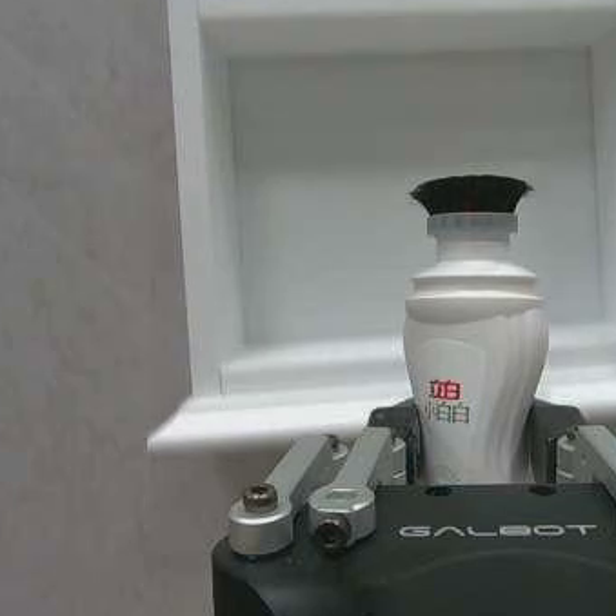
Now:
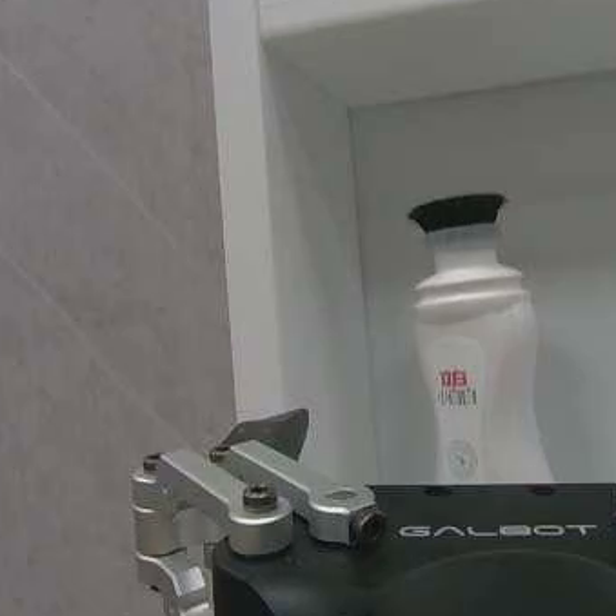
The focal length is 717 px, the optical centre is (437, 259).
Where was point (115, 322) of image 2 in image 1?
[46, 189]
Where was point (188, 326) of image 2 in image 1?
[105, 193]
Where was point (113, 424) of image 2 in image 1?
[44, 259]
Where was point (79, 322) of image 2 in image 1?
[15, 188]
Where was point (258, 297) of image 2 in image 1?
[197, 165]
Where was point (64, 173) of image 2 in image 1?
[2, 79]
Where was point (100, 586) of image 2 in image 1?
[33, 369]
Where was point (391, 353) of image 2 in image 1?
[250, 214]
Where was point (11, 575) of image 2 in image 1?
out of view
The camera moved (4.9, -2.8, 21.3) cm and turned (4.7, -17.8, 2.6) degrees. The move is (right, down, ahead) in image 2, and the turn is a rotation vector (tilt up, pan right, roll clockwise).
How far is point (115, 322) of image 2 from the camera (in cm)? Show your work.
Same point in image 1: (46, 189)
Lens distortion: small
Without the rotation = (46, 189) rotated by (-4.7, 17.8, -2.6) degrees = (300, 264)
Parallax in x = 300 − 115 = 185 px
Pixels from centre = 300 − 437 = -137 px
Depth = (focal length × move right − pixels from centre × move ahead) ÷ parallax = (717 × 4.9 − (-137) × 21.3) ÷ 185 = (3513.3 − (-2918.1)) ÷ 185 = 6431.4 ÷ 185 = 34.8 cm
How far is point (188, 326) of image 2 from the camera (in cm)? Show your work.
Same point in image 1: (105, 193)
Lens distortion: small
Without the rotation = (105, 193) rotated by (-4.7, 17.8, -2.6) degrees = (348, 265)
Parallax in x = 348 − 188 = 160 px
Pixels from centre = 348 − 437 = -89 px
Depth = (focal length × move right − pixels from centre × move ahead) ÷ parallax = (717 × 4.9 − (-89) × 21.3) ÷ 160 = (3513.3 − (-1895.7)) ÷ 160 = 5409 ÷ 160 = 33.8 cm
